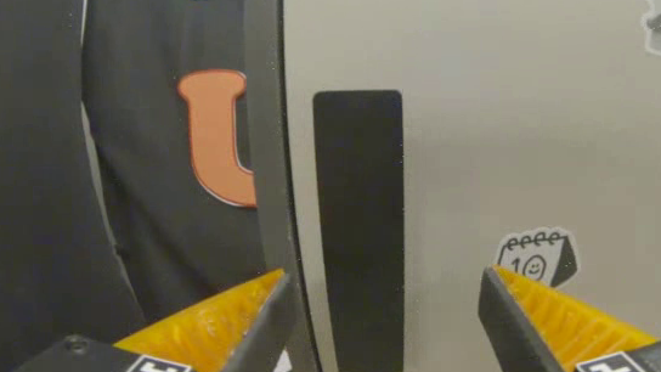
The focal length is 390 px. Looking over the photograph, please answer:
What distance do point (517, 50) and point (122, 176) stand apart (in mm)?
854

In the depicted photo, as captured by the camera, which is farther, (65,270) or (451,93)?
(65,270)

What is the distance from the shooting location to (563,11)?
0.496 ft

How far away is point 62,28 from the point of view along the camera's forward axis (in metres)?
0.64

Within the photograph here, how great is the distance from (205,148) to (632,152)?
27.67 inches

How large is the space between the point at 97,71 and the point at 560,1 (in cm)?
90.4

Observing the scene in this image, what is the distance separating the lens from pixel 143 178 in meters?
0.79

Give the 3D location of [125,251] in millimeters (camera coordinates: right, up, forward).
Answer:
(-506, -204, 863)

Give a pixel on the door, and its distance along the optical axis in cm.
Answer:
[558, 106], 16.7 cm

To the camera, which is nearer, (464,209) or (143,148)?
(464,209)

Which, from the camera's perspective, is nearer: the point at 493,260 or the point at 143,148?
the point at 493,260

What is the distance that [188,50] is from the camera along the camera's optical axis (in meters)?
0.69

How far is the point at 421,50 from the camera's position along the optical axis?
0.17 meters

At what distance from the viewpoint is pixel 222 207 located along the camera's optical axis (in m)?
0.76

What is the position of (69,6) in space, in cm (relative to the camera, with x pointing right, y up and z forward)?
(-60.4, 41.0, 63.4)

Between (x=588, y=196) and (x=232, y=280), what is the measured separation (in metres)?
0.75

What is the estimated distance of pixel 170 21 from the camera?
0.70 metres

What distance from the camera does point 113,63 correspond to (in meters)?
0.74
